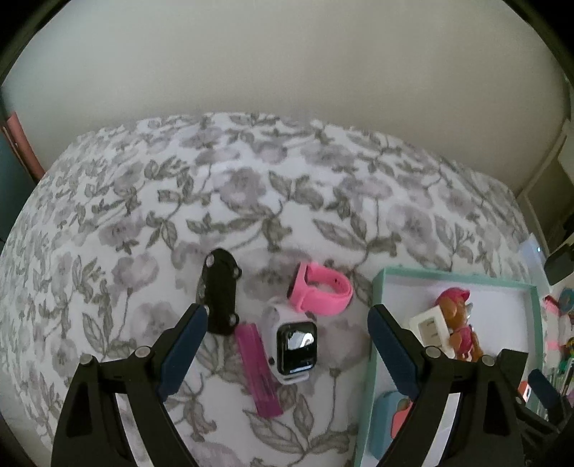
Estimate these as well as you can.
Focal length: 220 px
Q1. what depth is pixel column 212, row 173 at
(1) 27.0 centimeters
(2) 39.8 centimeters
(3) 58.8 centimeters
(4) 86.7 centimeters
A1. 1

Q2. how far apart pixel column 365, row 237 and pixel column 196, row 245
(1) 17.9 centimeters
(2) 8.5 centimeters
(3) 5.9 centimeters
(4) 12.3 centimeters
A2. 1

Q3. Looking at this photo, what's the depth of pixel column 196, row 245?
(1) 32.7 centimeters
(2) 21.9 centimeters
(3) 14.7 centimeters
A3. 2

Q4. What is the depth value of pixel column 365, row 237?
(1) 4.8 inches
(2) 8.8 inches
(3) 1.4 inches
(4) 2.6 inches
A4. 2

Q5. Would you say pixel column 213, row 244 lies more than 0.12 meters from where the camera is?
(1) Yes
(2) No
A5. 1

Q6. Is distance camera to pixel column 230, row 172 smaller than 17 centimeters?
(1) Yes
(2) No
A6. 2

